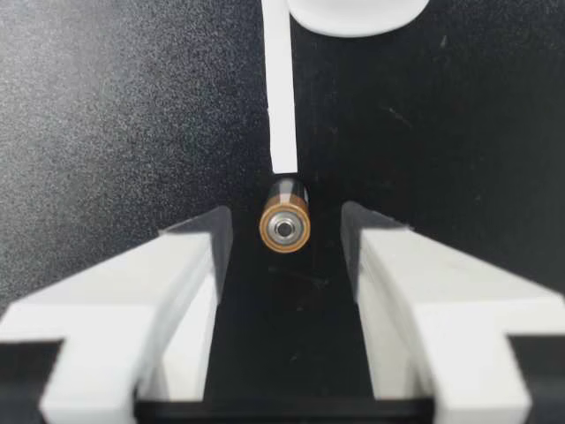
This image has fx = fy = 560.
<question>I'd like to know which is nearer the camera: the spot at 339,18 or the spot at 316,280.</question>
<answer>the spot at 339,18</answer>
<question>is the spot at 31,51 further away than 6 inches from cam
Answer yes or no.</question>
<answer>yes</answer>
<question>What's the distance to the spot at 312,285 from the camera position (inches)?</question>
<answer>8.2 inches</answer>
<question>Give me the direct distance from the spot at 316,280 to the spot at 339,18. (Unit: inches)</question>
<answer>3.6 inches</answer>
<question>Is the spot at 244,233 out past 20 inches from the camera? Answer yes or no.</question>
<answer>no</answer>
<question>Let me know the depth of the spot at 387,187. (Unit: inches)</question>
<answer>7.8 inches</answer>
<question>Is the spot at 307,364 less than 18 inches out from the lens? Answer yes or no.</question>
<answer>yes</answer>
